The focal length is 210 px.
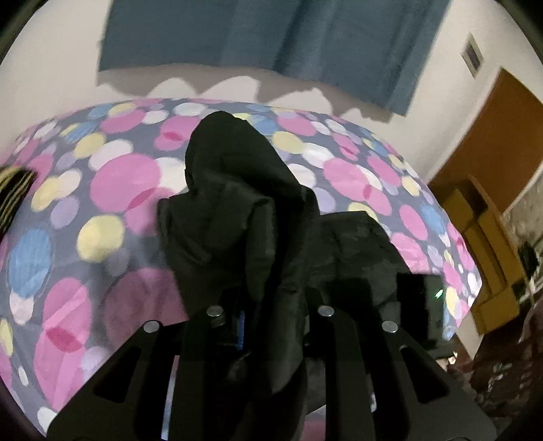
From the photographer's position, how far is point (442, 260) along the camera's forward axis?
48.8 centimetres

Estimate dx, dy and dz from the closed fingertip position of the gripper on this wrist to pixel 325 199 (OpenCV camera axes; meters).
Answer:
(0.128, -0.085, 0.349)

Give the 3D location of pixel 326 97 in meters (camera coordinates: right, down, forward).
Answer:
(0.273, -0.601, 0.865)

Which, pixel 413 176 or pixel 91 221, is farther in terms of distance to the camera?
pixel 413 176

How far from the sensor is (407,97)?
32.99 inches

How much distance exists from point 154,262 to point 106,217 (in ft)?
0.45

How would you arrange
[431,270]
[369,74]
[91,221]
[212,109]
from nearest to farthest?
1. [91,221]
2. [431,270]
3. [212,109]
4. [369,74]

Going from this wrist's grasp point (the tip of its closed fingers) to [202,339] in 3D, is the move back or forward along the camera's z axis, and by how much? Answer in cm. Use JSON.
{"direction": "back", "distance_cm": 6.9}

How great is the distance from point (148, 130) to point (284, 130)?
16.39 inches

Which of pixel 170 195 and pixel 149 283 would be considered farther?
pixel 170 195

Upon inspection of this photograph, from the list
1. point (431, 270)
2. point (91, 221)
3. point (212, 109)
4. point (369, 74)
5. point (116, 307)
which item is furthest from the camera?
point (369, 74)

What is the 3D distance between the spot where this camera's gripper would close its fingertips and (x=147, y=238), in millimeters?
258

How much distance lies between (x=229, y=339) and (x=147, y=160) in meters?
0.46

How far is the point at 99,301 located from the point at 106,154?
0.35m

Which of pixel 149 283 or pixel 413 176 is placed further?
pixel 413 176

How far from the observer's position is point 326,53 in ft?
2.00

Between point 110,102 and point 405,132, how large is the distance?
1.77 m

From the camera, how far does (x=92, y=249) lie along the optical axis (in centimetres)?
24.5

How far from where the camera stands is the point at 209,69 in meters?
0.61

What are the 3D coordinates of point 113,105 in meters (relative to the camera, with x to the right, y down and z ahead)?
(-0.548, -0.401, 0.488)

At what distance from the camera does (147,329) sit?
6.2 cm

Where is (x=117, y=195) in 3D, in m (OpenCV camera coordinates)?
(-0.297, -0.049, 0.322)

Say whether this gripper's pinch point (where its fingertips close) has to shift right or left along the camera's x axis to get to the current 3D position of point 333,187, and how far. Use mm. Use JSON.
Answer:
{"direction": "right", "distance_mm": 164}

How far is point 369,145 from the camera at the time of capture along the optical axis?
2.676ft

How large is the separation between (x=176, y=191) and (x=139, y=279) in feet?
0.61

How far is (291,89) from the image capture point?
31.02 inches

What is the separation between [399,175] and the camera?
0.72 meters
